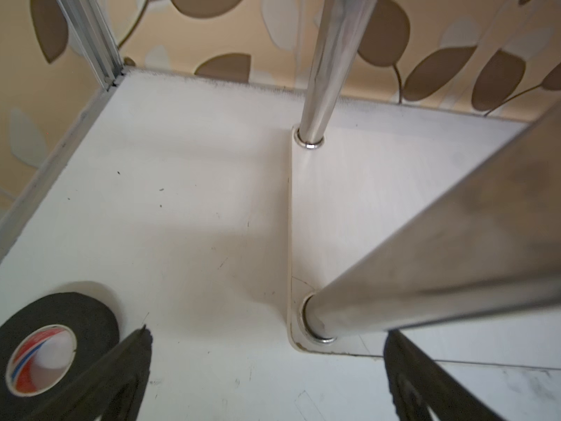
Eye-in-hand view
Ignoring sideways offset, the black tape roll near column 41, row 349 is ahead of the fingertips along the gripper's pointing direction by 5.7 centimeters.
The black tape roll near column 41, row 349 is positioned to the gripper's left.
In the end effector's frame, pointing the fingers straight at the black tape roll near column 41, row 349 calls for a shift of 18.0 centimeters to the left and 9.0 centimeters down.
